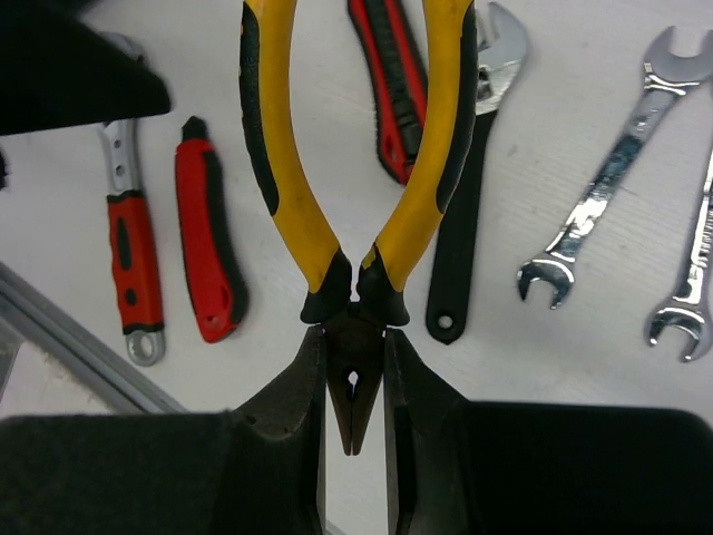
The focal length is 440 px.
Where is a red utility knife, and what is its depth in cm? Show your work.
Location: (216, 283)
Opposite edges: (183, 127), (227, 335)
Apparent size = √((227 − 183)² + (335 − 127)²) = 213 px
Actual size ≈ 15.3 cm
Distance from the camera = focal length × actual size / apparent size = 440 × 15.3 / 213 = 31.6 cm
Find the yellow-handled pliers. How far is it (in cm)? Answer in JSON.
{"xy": [354, 326], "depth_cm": 13.2}
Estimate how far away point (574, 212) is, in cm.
23.6
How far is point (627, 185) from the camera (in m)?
0.227
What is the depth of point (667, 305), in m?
0.222
